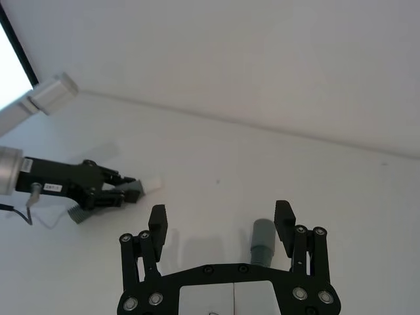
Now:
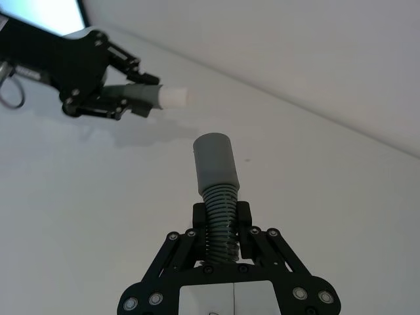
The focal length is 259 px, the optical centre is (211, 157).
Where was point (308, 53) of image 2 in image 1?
[264, 87]
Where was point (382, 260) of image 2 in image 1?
[359, 247]
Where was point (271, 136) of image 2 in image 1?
[246, 159]
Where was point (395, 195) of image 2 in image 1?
[358, 192]
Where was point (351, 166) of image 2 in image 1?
[318, 174]
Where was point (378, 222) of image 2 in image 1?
[350, 216]
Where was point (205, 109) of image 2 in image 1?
[184, 145]
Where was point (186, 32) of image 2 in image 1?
[158, 82]
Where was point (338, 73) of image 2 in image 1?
[291, 100]
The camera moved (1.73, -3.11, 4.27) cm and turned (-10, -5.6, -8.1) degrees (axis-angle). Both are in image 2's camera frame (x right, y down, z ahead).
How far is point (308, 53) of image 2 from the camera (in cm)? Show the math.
Match in image 1: (264, 87)
Lens distortion: small
Corrected for the turn = (264, 87) rotated by (10, 5.6, 8.1) degrees = (309, 44)
Parallax in y = 44 - 53 = -9 px, too small to triangulate
Estimated depth ≈ 41.3 cm
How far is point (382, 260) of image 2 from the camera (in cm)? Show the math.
Match in image 1: (359, 247)
Lens distortion: small
Corrected for the turn = (359, 247) rotated by (10, 5.6, 8.1) degrees = (374, 224)
Parallax in y = 224 - 260 = -36 px
Pixels from centre = 224 - 157 = 67 px
Depth = (focal length × move down - pixels from centre × move ahead) / parallax = (259 × (-3.11) - 67 × 4.27) / (-36) = (-805.49 - 286.09) / (-36) = -1091.58 / (-36) = 30.3 cm
